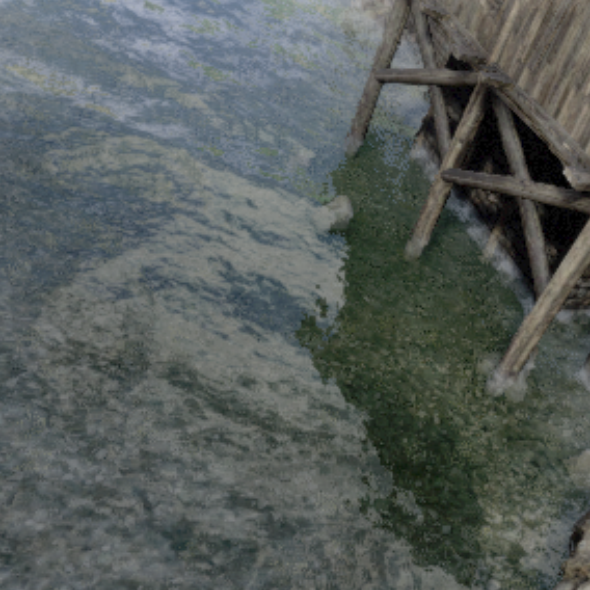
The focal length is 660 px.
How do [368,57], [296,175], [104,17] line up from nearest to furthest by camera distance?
1. [296,175]
2. [104,17]
3. [368,57]

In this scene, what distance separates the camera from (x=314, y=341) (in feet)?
44.1

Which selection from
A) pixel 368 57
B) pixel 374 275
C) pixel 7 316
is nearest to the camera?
pixel 7 316

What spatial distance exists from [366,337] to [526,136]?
6.60m

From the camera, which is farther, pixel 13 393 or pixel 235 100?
pixel 235 100

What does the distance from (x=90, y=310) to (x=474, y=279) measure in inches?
346

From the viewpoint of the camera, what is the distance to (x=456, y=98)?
62.6ft

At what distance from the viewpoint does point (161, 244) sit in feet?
49.1

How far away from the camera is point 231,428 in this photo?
36.8ft

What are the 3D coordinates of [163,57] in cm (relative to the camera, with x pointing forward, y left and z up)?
(2226, 363, 677)

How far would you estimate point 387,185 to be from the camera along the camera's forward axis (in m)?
19.2

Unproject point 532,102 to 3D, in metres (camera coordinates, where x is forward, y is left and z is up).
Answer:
(12.72, -4.52, 3.55)

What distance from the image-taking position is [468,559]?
385 inches

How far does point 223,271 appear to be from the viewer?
1469 cm

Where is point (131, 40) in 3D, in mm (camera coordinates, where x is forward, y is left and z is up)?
(22567, 4540, 7262)

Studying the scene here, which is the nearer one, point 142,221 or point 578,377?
point 578,377

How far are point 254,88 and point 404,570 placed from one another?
649 inches

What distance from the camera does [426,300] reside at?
50.2ft

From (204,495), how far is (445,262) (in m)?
9.18

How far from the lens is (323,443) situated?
37.2 feet

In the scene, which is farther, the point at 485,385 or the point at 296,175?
the point at 296,175

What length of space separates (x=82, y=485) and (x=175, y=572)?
1920 mm

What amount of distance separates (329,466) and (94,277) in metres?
5.87
